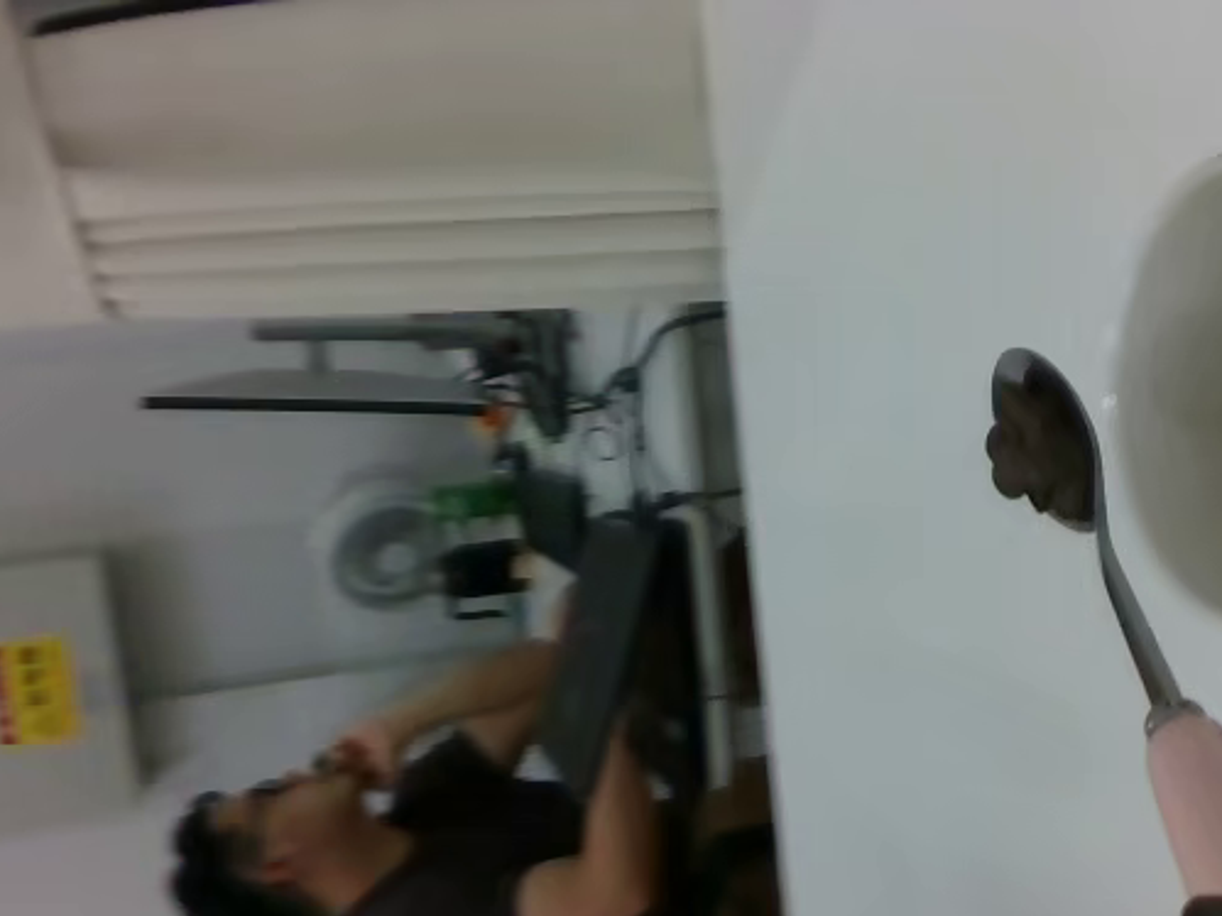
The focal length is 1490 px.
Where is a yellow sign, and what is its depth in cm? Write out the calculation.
Pixel: (33, 694)
Edges: (23, 640), (41, 744)
Size in the image = √((41 - 23)² + (744 - 640)²) = 106 px
Real size ≈ 20.1 cm
Depth = focal length · real size / size in the image = 1490 · 20.1 / 106 = 282.5 cm
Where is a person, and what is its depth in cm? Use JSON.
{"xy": [451, 885], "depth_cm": 194.6}
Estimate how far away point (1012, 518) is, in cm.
53.2
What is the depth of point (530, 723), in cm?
218.8
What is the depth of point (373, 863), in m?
1.949
